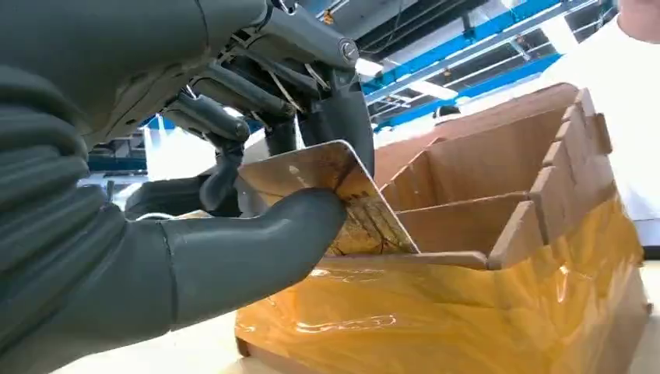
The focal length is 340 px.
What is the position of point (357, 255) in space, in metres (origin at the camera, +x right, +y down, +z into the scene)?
(0.008, 0.025, 0.133)

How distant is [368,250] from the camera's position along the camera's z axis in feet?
0.433

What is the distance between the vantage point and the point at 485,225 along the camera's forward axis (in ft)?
0.444

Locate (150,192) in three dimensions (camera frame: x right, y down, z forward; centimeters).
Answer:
(-37.6, -0.2, 66.8)

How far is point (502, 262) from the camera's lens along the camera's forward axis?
9.2cm

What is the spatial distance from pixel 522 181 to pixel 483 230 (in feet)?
0.291

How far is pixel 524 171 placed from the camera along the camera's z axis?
0.203 m

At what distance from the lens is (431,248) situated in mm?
154

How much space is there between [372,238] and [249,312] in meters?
0.122

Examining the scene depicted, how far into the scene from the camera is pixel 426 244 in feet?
0.508

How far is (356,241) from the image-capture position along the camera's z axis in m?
0.131

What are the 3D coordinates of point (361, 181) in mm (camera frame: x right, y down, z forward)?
(8, -4, 115)

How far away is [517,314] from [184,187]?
2.371 ft

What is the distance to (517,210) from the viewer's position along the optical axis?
10.8 cm

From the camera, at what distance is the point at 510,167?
20.8cm
